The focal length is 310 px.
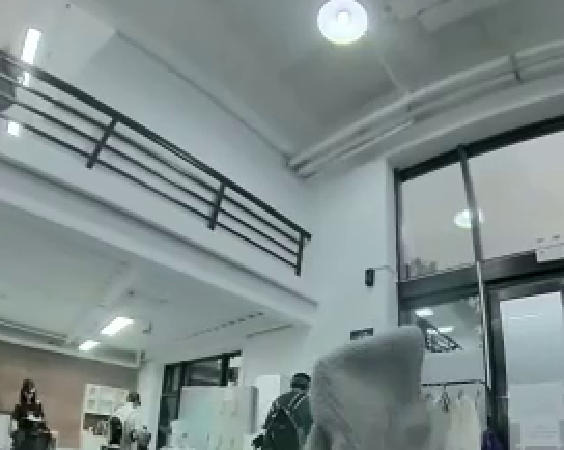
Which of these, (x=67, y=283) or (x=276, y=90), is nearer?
(x=67, y=283)

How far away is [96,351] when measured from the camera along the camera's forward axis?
492.7cm

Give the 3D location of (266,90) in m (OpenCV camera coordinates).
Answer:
(-0.225, -1.705, 4.186)

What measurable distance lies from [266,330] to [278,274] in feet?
3.570

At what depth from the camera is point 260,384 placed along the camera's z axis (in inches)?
128.13

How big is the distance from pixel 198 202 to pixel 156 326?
2508 millimetres

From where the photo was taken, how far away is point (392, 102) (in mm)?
3775

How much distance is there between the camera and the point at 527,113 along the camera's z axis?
299.0 cm

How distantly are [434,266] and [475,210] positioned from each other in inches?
30.66

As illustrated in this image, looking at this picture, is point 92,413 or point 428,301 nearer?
point 428,301

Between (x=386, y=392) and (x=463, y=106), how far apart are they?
13.894 ft

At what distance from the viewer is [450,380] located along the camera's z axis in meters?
2.202

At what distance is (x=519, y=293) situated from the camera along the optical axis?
7.609 feet

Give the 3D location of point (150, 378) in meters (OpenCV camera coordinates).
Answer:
(-2.447, 2.509, 5.050)

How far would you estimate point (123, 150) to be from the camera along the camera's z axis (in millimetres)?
2966

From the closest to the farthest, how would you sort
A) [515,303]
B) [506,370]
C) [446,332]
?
[506,370], [515,303], [446,332]

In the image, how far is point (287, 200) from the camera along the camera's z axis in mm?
4320
